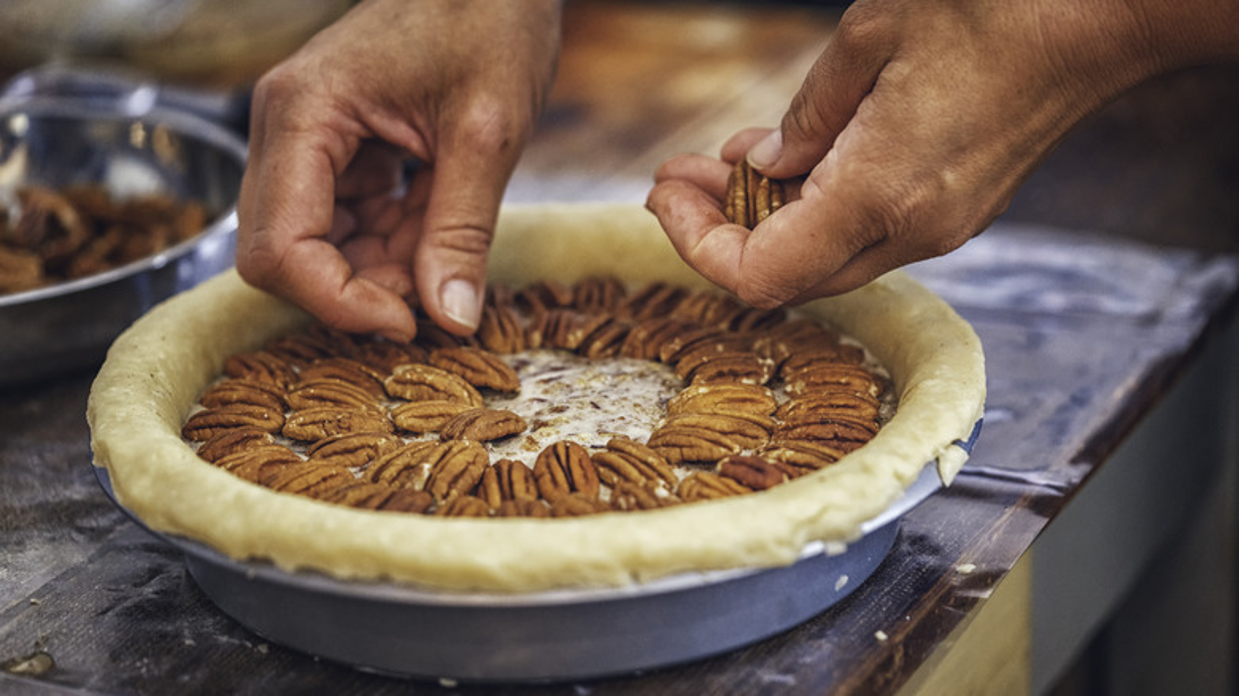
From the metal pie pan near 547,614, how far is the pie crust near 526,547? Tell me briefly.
It's about 2.1 cm.
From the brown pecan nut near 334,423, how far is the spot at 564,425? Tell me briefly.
It's about 7.0 cm.
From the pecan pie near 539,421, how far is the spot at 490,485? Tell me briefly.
It's about 5.8 cm.
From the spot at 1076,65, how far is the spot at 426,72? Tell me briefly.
It's about 22.1 cm.
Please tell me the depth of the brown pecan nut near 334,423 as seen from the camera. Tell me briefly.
58.3 cm from the camera.
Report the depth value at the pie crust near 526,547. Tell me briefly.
Roughly 48.1 cm.
